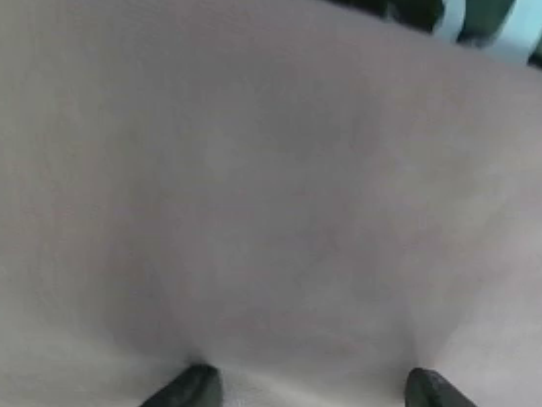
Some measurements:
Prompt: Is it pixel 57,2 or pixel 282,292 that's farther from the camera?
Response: Pixel 282,292.

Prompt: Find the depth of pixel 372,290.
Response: 0.140m.

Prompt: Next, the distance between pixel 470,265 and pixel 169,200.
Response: 0.056m.

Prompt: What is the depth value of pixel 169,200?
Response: 0.128m.

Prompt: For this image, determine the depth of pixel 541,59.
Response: 0.122m.

